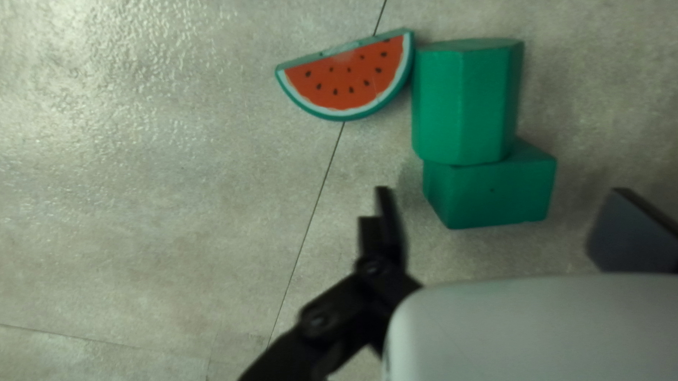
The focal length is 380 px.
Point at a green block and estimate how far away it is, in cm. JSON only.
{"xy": [494, 192], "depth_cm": 14.3}
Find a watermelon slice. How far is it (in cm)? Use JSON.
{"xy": [346, 79], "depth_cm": 13.8}
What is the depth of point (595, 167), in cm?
18.3
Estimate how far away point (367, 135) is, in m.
0.168
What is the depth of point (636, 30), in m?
0.157
